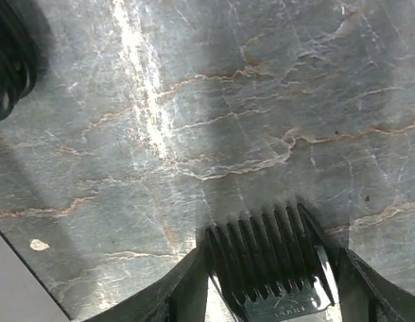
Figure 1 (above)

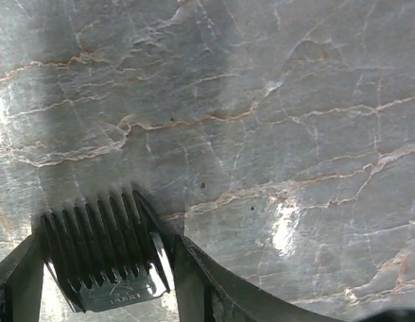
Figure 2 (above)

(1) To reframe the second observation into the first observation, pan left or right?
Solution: left
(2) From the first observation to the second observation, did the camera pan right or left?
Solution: right
